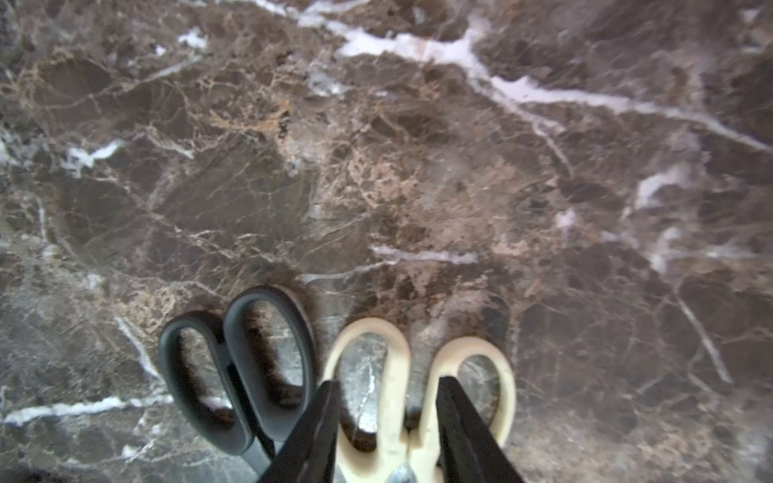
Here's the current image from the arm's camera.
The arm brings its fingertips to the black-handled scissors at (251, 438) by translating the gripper 2.4 inches left, 1.6 inches down and 0.4 inches forward.
